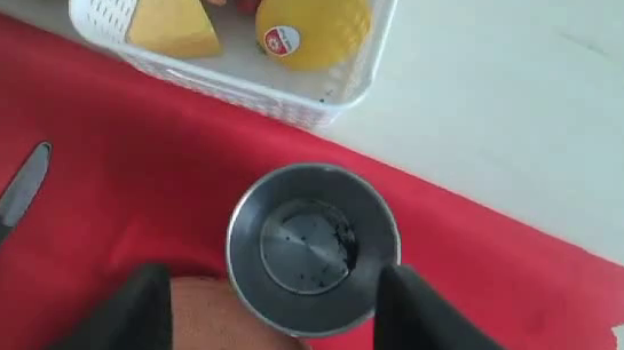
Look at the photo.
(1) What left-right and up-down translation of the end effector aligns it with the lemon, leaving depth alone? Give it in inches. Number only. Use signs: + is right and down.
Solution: [+0.9, -1.3]
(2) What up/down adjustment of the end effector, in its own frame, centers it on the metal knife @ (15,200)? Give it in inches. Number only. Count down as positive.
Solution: +2.9
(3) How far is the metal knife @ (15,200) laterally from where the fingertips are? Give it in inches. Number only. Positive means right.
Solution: -6.0
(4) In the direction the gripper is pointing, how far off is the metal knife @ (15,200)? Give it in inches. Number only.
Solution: 8.2
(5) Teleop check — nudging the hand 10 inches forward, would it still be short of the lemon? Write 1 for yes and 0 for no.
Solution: 0
